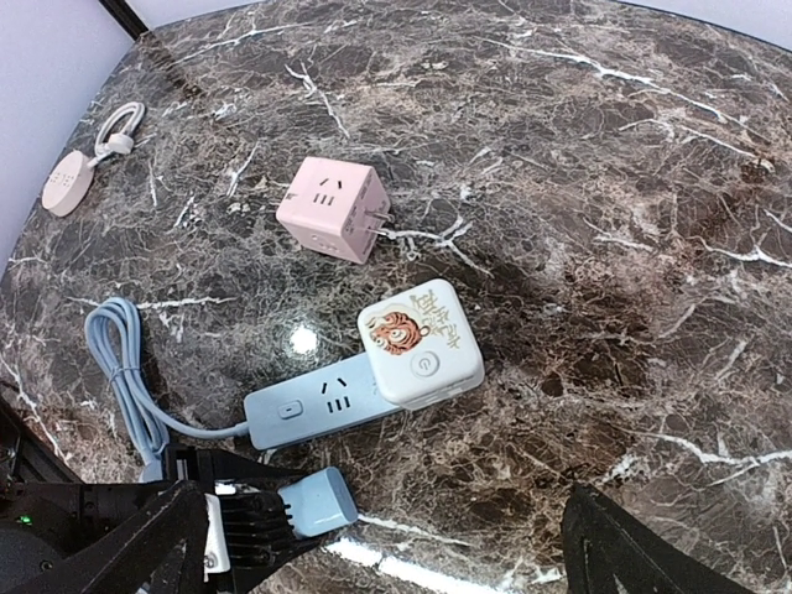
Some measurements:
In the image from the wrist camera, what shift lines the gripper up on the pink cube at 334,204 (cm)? 3.6 cm left, 2.0 cm up
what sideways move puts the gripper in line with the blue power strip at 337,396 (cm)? 3.3 cm left
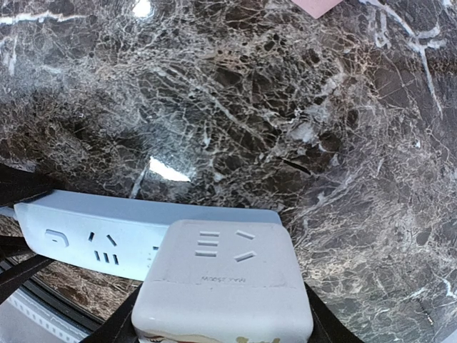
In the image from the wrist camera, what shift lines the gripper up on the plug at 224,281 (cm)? 0.1 cm right, 2.4 cm up
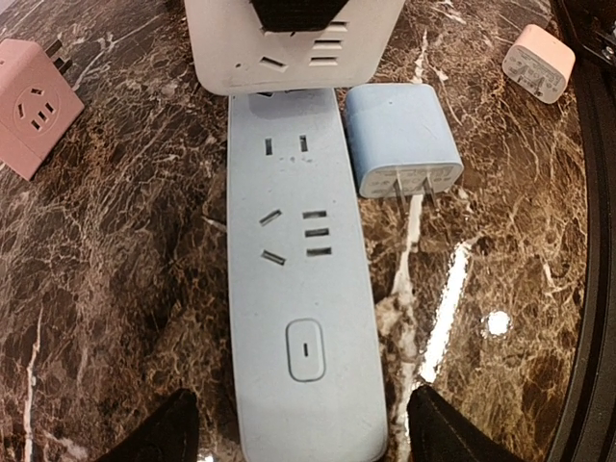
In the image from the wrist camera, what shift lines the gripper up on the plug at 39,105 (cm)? 14.7 cm left, 9.7 cm up
